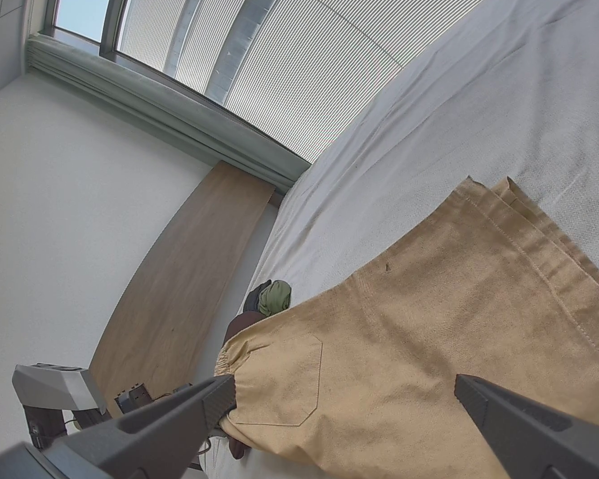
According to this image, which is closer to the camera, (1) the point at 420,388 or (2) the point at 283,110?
(1) the point at 420,388

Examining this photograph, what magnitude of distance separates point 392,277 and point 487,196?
0.410ft

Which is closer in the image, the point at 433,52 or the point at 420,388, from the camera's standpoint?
the point at 420,388

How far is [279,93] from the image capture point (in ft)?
3.754

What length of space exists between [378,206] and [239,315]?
47.9 cm

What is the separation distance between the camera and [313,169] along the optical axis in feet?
3.794

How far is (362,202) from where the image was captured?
1.425ft

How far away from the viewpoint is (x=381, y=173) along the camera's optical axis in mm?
425

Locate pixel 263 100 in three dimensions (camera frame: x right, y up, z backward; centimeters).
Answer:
(-21.5, 75.6, -119.1)

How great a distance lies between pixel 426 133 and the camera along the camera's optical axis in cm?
34.4

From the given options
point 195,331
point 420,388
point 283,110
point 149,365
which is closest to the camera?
point 420,388

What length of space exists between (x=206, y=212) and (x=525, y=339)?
4.257ft

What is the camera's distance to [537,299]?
0.100m

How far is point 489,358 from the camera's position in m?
0.111

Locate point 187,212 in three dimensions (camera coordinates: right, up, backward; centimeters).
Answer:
(-57.4, 14.2, -116.5)

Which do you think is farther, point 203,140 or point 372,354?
point 203,140

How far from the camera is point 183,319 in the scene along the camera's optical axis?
905 mm

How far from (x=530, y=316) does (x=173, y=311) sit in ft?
3.545

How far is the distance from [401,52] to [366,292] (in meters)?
1.147

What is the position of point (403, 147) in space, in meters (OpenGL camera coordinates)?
(0.189, 0.178, -0.397)

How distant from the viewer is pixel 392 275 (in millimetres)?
233

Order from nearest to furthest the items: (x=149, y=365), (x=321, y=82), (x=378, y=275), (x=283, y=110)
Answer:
(x=378, y=275) → (x=149, y=365) → (x=321, y=82) → (x=283, y=110)

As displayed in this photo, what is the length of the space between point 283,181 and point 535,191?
4.499ft
